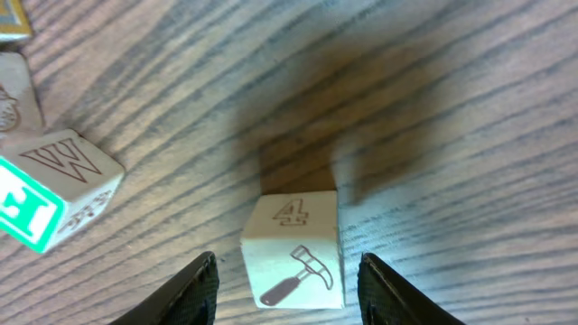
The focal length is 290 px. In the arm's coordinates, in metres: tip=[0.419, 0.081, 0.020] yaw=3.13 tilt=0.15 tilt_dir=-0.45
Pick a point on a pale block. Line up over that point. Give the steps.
Pale block: at (290, 237)
Going straight down, the gripper lands at: (285, 268)
Gap right in the image ≈ 0.002 m
Gap up in the image ≈ 0.015 m
Image right, in the arm's axes = (cos(yaw), sin(yaw)) = (cos(3.13), sin(3.13)) = (-1.000, 0.012)
Image up, in the arm's axes = (-sin(yaw), cos(yaw)) = (-0.012, -1.000)
Move = gap right × image right + gap up × image up = 0.002 × (-1.000, 0.012) + 0.015 × (-0.012, -1.000) = (-0.002, -0.015) m
Goal = tip + move = (0.419, 0.081) + (-0.002, -0.015) = (0.417, 0.066) m
Distance to move = √((-0.002)² + (-0.015)²) = 0.015 m
Lined up before the move (within 0.02 m)? 0.015 < 0.02, so yes
